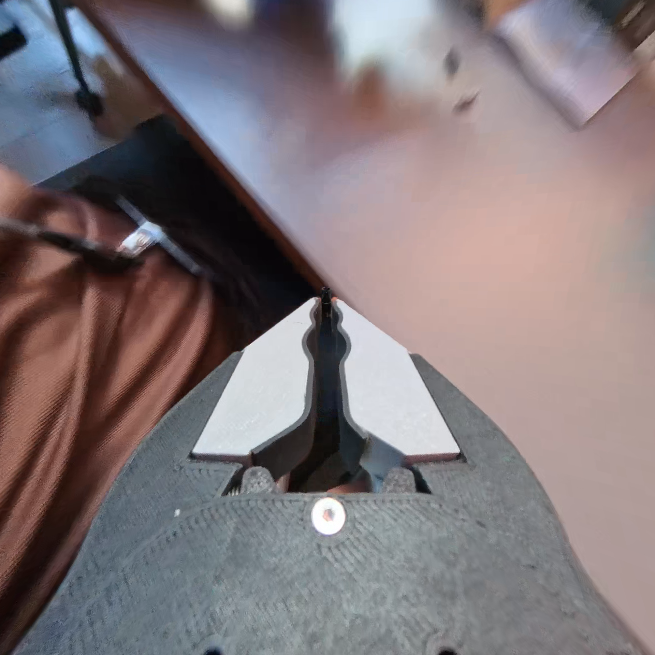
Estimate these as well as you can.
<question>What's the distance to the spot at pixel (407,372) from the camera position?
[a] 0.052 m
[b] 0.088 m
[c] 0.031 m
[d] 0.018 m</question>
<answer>[b] 0.088 m</answer>
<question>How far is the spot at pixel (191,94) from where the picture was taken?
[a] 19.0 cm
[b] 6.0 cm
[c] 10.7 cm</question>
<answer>[a] 19.0 cm</answer>
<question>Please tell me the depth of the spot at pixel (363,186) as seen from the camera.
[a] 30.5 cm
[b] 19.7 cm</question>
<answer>[b] 19.7 cm</answer>
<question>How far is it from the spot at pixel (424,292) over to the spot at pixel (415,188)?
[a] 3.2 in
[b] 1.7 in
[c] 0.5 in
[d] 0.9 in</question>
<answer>[a] 3.2 in</answer>
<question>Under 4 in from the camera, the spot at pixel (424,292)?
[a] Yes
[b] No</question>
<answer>[b] No</answer>
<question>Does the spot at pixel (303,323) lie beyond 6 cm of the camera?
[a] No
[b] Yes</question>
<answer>[b] Yes</answer>
